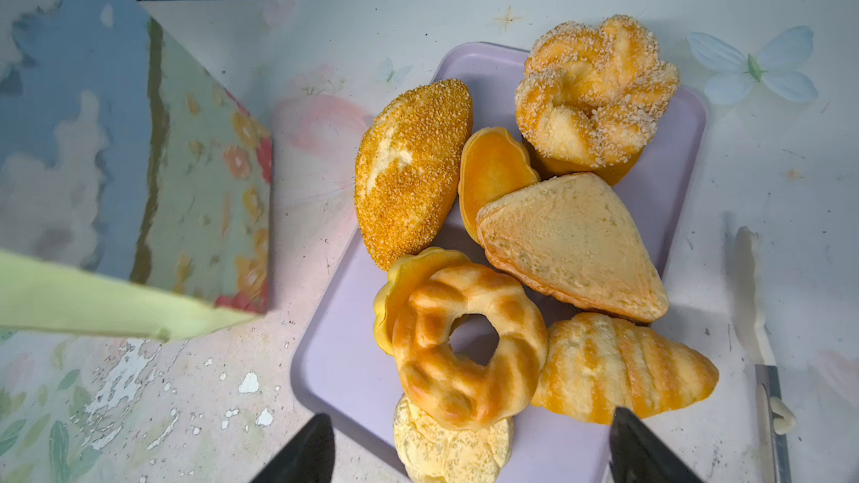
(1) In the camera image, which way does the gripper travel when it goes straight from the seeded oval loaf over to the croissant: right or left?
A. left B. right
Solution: B
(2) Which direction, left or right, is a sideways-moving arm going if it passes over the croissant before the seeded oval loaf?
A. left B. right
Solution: A
